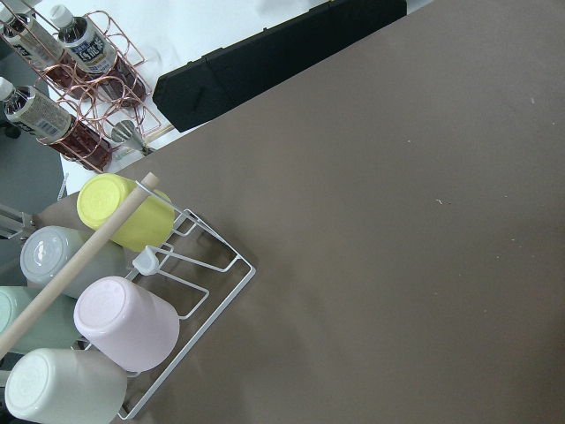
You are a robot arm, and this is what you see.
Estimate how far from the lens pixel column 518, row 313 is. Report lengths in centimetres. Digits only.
40.9
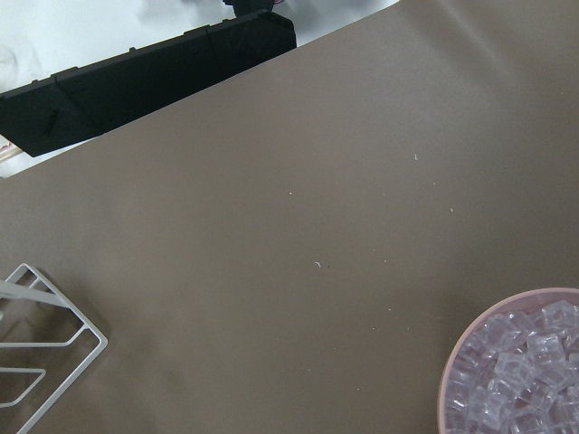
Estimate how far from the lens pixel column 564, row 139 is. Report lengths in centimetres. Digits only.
46.9
